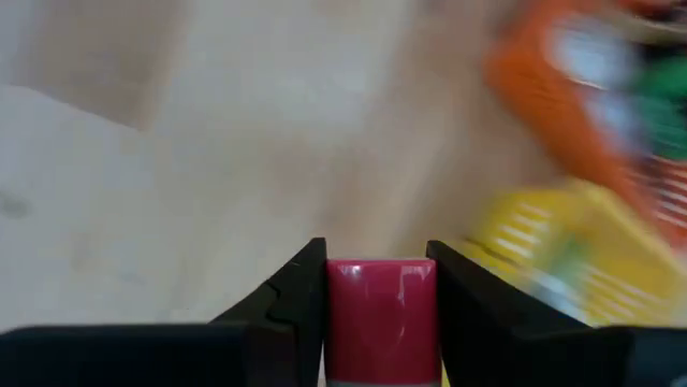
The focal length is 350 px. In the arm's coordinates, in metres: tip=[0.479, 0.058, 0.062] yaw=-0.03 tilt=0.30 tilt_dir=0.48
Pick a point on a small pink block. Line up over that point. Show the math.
Small pink block: pixel (381, 315)
Where the gripper would land: (378, 254)
Error right in the image ≈ -0.009 m
Error up in the image ≈ -0.003 m
Image right, in the arm's axes = (cos(yaw), sin(yaw)) = (cos(-0.03), sin(-0.03)) = (1.000, -0.030)
Image up, in the arm's axes = (-sin(yaw), cos(yaw)) = (0.030, 1.000)
Move = error right · image right + error up · image up = -0.009 · (1.000, -0.030) + (-0.003) · (0.030, 1.000) = (-0.009, -0.003) m
New position = tip + move = (0.479, 0.058) + (-0.009, -0.003) = (0.470, 0.055) m
Distance to move = √((-0.009)² + (-0.003)²) = 0.009 m
Already lined up (within 0.02 m)? 0.009 < 0.02, so yes
